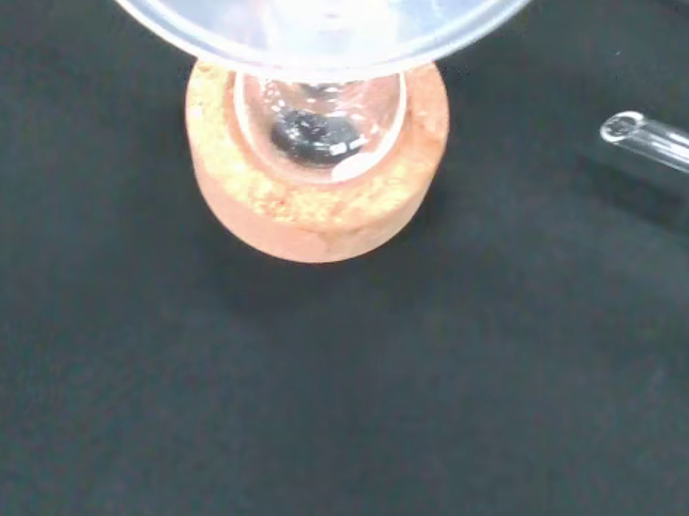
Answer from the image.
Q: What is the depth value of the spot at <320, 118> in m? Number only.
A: 0.255
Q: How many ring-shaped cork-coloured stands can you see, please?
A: Just one.
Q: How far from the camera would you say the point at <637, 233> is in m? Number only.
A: 0.298
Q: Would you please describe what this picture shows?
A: A clear, rounded glass vessel sits in a cork-like ring on a dark surface, with a pale translucent round object partly in view above it and the end of a clear glass tube at the right.
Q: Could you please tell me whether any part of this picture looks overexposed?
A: Yes, the pale translucent object at the top is washed out by bright light.
